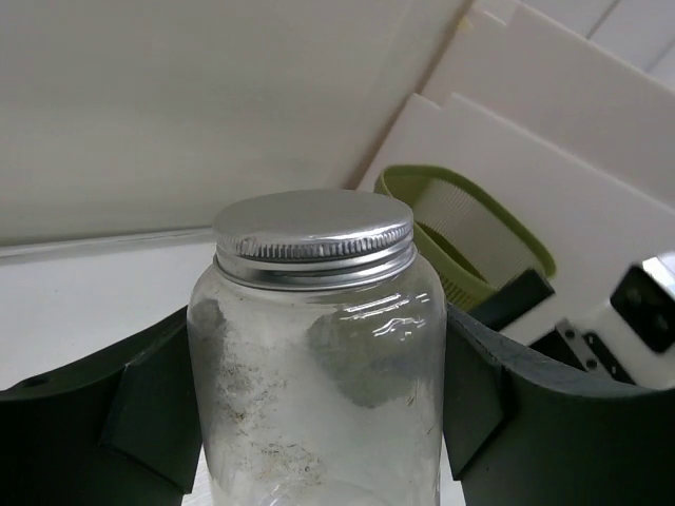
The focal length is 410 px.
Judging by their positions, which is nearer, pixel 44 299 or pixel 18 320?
pixel 18 320

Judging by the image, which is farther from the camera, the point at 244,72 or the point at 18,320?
the point at 244,72

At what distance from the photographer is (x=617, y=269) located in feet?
2.149

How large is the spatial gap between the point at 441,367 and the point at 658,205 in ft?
2.267

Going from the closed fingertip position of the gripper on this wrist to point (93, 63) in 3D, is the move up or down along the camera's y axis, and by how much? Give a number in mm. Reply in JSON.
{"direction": "up", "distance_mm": 244}

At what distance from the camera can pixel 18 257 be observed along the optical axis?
1.809 ft

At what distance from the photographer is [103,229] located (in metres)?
0.651

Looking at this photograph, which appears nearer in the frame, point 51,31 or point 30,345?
point 51,31

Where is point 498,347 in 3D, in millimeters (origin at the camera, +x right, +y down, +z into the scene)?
(36, 20, 94)

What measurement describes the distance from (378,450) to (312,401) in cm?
2.4

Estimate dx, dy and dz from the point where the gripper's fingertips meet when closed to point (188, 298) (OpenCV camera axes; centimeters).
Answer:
(-22.4, 4.4, 47.3)

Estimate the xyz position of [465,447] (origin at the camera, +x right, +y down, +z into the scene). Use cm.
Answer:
(3.1, 4.7, 10.3)

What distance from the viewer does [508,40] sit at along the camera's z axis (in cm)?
72.9

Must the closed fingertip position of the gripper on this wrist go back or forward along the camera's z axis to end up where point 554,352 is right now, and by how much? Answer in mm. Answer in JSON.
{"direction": "forward", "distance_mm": 109}

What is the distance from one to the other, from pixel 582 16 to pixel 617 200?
656mm

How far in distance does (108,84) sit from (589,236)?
737 mm

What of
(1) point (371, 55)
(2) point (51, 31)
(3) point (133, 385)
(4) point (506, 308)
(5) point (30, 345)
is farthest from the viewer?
(1) point (371, 55)

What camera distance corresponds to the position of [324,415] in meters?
0.099

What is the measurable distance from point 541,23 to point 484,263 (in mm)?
423

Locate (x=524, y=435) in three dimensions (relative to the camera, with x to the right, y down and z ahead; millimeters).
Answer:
(31, 30, 69)

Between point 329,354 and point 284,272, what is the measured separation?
22mm

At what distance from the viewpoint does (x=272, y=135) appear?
716 mm

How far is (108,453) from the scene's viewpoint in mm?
76

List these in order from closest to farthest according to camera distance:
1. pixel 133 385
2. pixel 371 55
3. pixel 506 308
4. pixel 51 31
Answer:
pixel 133 385
pixel 506 308
pixel 51 31
pixel 371 55

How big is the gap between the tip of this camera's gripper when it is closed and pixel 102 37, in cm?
48.9

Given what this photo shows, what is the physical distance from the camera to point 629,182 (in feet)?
2.116

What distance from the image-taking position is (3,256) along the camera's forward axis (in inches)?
21.35
